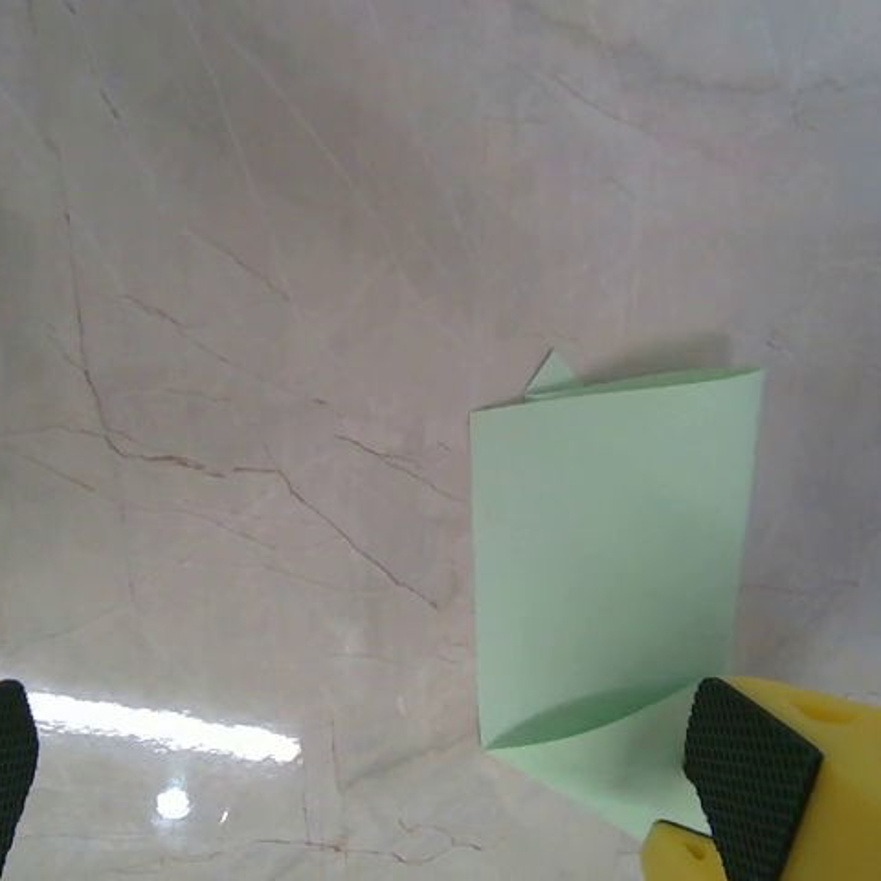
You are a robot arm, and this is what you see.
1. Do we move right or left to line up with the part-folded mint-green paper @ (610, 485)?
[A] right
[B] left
[A]
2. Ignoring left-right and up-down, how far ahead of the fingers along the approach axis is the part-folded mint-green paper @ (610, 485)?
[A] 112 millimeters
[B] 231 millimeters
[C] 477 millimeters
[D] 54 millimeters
[A]
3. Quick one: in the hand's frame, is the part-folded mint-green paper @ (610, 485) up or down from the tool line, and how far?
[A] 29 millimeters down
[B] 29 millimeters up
[A]
